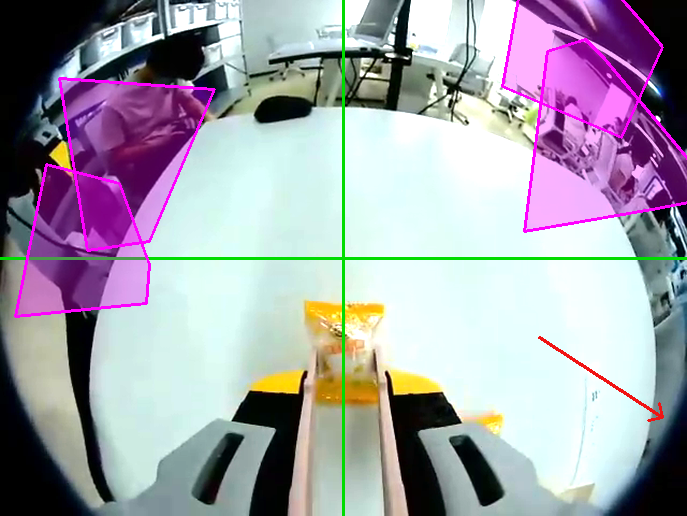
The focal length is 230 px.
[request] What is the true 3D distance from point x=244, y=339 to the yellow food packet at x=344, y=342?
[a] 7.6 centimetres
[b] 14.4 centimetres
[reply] a
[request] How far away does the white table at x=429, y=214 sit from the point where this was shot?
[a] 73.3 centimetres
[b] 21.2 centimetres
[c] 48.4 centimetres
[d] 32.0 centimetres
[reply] b
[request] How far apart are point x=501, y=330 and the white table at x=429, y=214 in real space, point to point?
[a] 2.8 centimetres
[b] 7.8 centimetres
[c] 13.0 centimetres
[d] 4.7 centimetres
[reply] c
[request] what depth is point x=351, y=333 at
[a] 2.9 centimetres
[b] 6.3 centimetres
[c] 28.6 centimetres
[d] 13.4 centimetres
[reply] d
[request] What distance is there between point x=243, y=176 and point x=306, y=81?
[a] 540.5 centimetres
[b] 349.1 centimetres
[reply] b
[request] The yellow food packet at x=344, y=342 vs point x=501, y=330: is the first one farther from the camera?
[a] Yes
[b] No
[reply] b
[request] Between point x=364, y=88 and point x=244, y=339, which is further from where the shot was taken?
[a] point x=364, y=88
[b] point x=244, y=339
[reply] a
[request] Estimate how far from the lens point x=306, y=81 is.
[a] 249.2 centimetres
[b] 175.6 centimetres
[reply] a
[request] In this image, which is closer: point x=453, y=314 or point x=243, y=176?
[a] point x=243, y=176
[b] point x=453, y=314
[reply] b
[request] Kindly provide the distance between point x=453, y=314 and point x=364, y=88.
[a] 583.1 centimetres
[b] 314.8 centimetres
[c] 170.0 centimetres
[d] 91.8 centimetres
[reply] b
